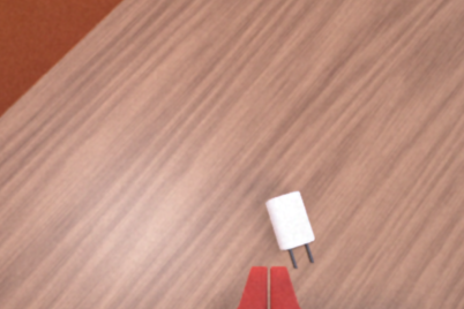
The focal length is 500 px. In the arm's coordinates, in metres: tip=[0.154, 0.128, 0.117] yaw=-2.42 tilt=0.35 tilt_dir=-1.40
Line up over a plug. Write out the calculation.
Plug: pixel (290, 224)
Where the gripper would land: (214, 277)
Offset right in the image ≈ 0.051 m
Offset up in the image ≈ 0.037 m
Image right, in the arm's axes = (cos(yaw), sin(yaw)) = (cos(-2.42), sin(-2.42)) = (-0.751, -0.661)
Image up, in the arm's axes = (-sin(yaw), cos(yaw)) = (0.661, -0.751)
Move = offset right × image right + offset up × image up = 0.051 × (-0.751, -0.661) + 0.037 × (0.661, -0.751) = (-0.014, -0.061) m
Goal = tip + move = (0.154, 0.128) + (-0.014, -0.061) = (0.140, 0.067) m
Length of the move = √((-0.014)² + (-0.061)²) = 0.063 m
Lined up before the move (within 0.02 m)? 0.063 ≥ 0.02, so no
